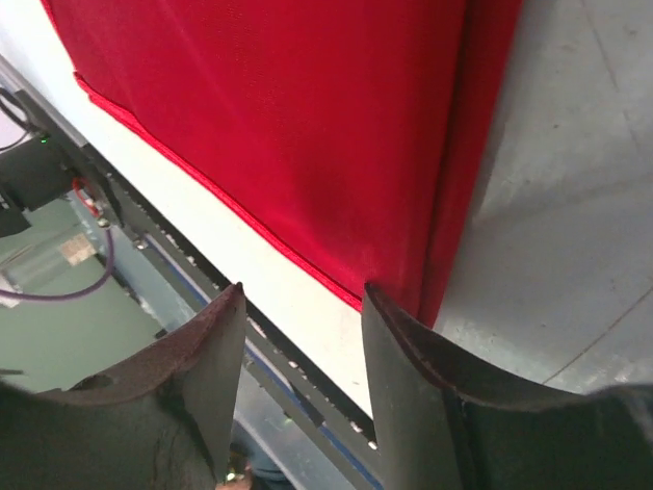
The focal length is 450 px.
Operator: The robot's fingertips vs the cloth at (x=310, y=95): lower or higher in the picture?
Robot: lower
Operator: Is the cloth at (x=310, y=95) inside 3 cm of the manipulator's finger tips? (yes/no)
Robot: no
